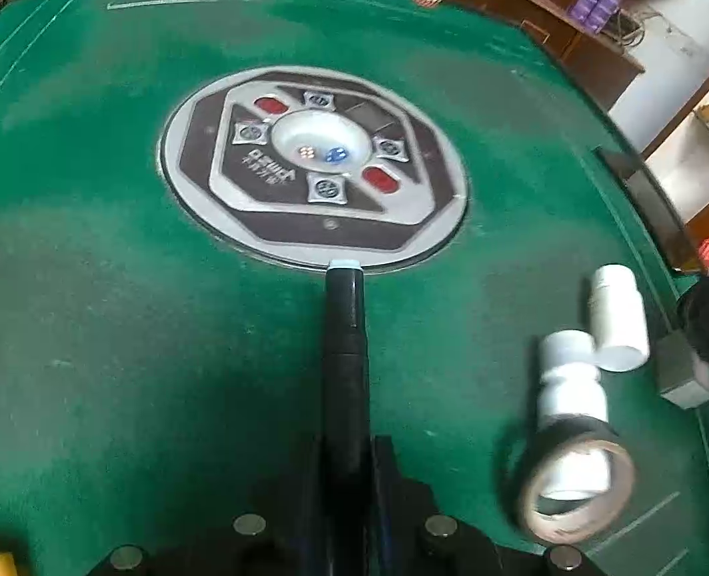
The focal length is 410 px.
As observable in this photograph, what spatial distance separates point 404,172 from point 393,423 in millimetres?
147

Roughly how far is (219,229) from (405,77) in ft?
0.73

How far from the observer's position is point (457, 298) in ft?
0.65

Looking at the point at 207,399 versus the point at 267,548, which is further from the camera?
the point at 207,399

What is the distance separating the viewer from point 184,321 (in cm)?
15.2

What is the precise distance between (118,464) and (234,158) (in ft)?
0.52

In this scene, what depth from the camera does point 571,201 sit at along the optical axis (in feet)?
0.93

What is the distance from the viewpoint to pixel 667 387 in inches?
8.16

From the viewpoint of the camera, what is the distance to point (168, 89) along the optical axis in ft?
0.75

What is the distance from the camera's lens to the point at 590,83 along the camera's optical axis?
1.20 m

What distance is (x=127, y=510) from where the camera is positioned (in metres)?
0.11

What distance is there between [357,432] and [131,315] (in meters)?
0.10

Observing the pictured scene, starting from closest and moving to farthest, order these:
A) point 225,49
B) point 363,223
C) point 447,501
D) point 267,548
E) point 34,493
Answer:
point 267,548, point 34,493, point 447,501, point 363,223, point 225,49

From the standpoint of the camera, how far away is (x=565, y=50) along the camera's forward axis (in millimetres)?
1089

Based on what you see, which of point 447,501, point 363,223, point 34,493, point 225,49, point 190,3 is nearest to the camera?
point 34,493

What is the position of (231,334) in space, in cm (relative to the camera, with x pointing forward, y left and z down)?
(15.5, 4.8, 1.7)

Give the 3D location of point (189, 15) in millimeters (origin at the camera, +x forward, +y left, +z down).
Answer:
(298, 147, -257)

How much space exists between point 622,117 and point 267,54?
162.5cm

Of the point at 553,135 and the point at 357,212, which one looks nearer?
the point at 357,212

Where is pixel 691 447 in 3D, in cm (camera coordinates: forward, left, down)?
(19.6, -23.2, 9.9)

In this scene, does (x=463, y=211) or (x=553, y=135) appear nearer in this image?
(x=463, y=211)

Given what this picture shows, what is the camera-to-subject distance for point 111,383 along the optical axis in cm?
13.1

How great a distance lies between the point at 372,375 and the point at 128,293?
106 mm
